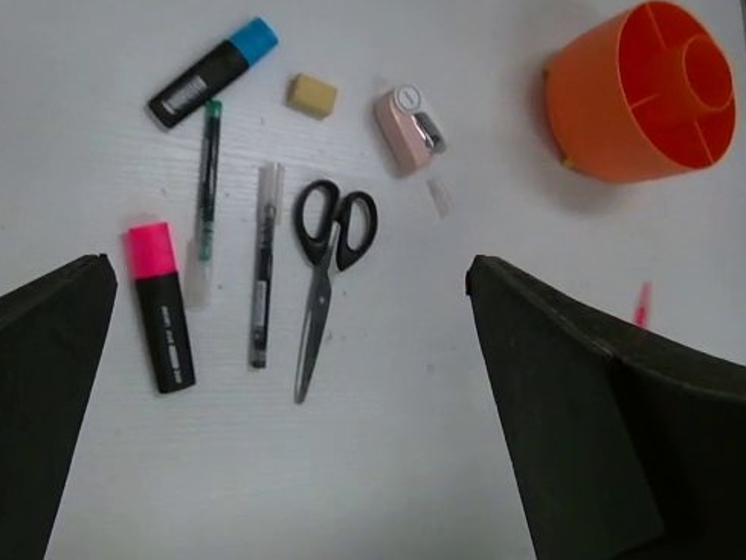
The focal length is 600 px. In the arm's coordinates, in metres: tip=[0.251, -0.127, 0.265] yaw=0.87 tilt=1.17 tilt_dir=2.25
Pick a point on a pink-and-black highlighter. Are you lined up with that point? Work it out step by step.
Pink-and-black highlighter: at (160, 305)
Where the gripper would land if lowered vertically: (143, 316)
Error right in the picture ≈ 0.009 m
Error up in the picture ≈ 0.006 m
Picture right, in the arm's axes = (cos(yaw), sin(yaw)) = (cos(0.87), sin(0.87)) = (0.645, 0.764)
Picture up, in the arm's axes = (-sin(yaw), cos(yaw)) = (-0.764, 0.645)
Move = error right × picture right + error up × picture up = 0.009 × (0.645, 0.764) + 0.006 × (-0.764, 0.645) = (0.001, 0.011) m
Goal = tip + move = (0.251, -0.127) + (0.001, 0.011) = (0.252, -0.116) m
Distance to move = √(0.001² + 0.011²) = 0.011 m
Lined up (within 0.02 m)? 0.011 < 0.02, so yes
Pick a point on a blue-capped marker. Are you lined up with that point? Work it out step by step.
Blue-capped marker: at (212, 75)
Where the gripper would land if lowered vertically: (143, 316)
Error right in the picture ≈ 0.033 m
Error up in the picture ≈ 0.160 m
Picture right, in the arm's axes = (cos(yaw), sin(yaw)) = (cos(0.87), sin(0.87)) = (0.645, 0.764)
Picture up, in the arm's axes = (-sin(yaw), cos(yaw)) = (-0.764, 0.645)
Move = error right × picture right + error up × picture up = 0.033 × (0.645, 0.764) + 0.160 × (-0.764, 0.645) = (-0.101, 0.128) m
Goal = tip + move = (0.251, -0.127) + (-0.101, 0.128) = (0.150, 0.001) m
Distance to move = √((-0.101)² + 0.128²) = 0.163 m
Lined up (within 0.02 m)? 0.163 ≥ 0.02, so no
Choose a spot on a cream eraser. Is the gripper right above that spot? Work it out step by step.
Cream eraser: at (311, 96)
Where the gripper would land if lowered vertically: (143, 316)
Error right in the picture ≈ 0.109 m
Error up in the picture ≈ 0.160 m
Picture right, in the arm's axes = (cos(yaw), sin(yaw)) = (cos(0.87), sin(0.87)) = (0.645, 0.764)
Picture up, in the arm's axes = (-sin(yaw), cos(yaw)) = (-0.764, 0.645)
Move = error right × picture right + error up × picture up = 0.109 × (0.645, 0.764) + 0.160 × (-0.764, 0.645) = (-0.052, 0.186) m
Goal = tip + move = (0.251, -0.127) + (-0.052, 0.186) = (0.199, 0.059) m
Distance to move = √((-0.052)² + 0.186²) = 0.193 m
Lined up (within 0.02 m)? 0.193 ≥ 0.02, so no
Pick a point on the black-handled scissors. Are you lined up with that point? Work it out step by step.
Black-handled scissors: at (324, 269)
Where the gripper would land if lowered vertically: (143, 316)
Error right in the picture ≈ 0.124 m
Error up in the picture ≈ 0.036 m
Picture right, in the arm's axes = (cos(yaw), sin(yaw)) = (cos(0.87), sin(0.87)) = (0.645, 0.764)
Picture up, in the arm's axes = (-sin(yaw), cos(yaw)) = (-0.764, 0.645)
Move = error right × picture right + error up × picture up = 0.124 × (0.645, 0.764) + 0.036 × (-0.764, 0.645) = (0.052, 0.118) m
Goal = tip + move = (0.251, -0.127) + (0.052, 0.118) = (0.303, -0.009) m
Distance to move = √(0.052² + 0.118²) = 0.129 m
Lined up (within 0.02 m)? 0.129 ≥ 0.02, so no
